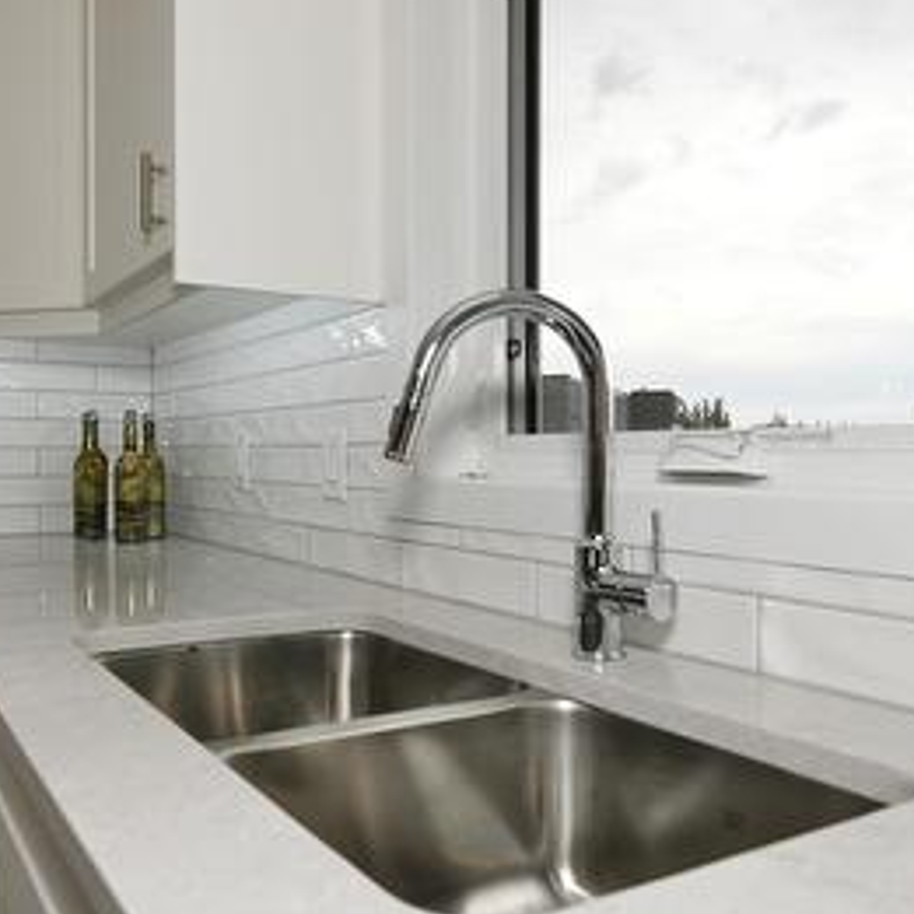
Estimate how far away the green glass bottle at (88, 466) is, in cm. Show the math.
Edge pixels: (90, 409), (90, 539)
Real span ≈ 32.8 cm
Span in the image = 539 − 409 = 130 px
Focal length ≈ 920 px
Depth = focal length × real span / span in the image = 920 × 32.8 / 130 = 232.1 cm
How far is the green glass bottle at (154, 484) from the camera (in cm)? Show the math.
Edge pixels: (151, 413), (158, 539)
Real span ≈ 31.6 cm
Span in the image = √((158 − 151)² + (539 − 413)²) = 126 px
Depth = focal length × real span / span in the image = 920 × 31.6 / 126 = 230.7 cm
